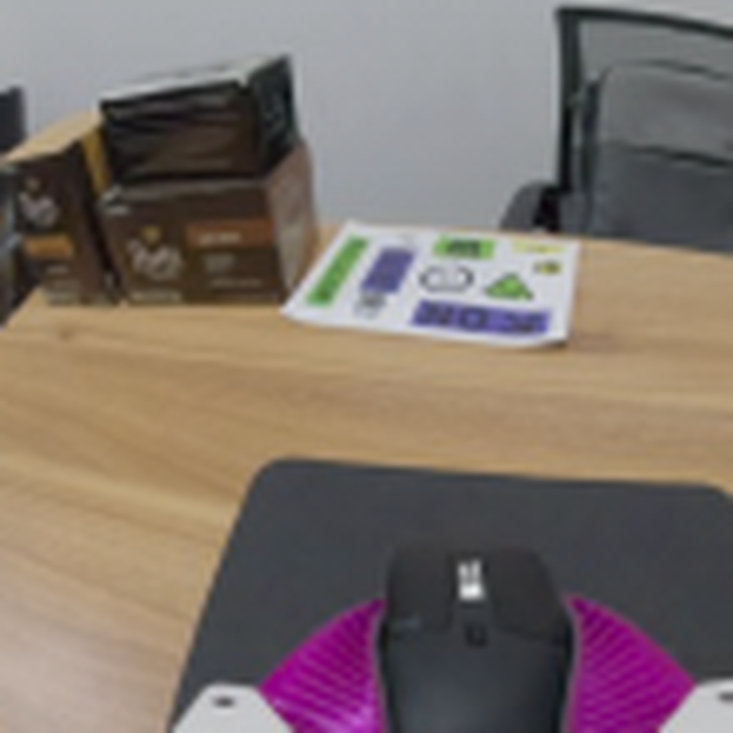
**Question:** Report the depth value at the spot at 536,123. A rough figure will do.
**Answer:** 144 centimeters

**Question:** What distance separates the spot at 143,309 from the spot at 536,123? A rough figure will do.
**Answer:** 132 centimeters

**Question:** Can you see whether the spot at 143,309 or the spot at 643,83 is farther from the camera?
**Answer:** The spot at 643,83

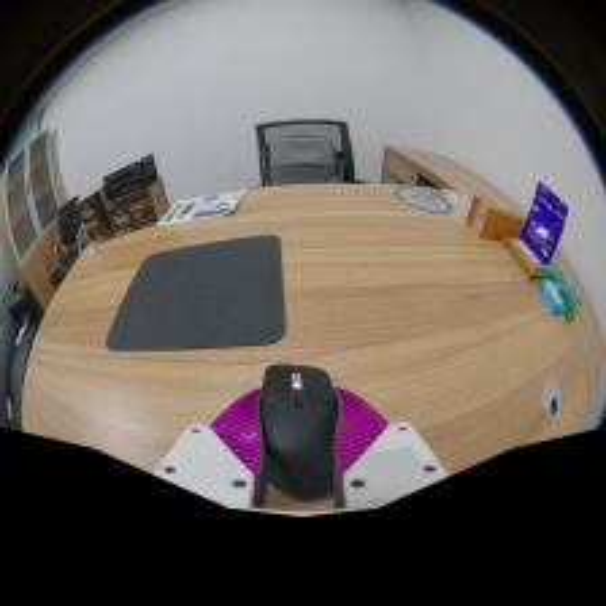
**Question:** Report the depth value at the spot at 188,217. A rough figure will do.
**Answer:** 46 centimeters

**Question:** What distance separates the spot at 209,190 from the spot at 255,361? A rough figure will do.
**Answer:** 174 centimeters

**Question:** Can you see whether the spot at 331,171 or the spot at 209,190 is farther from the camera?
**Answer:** The spot at 209,190

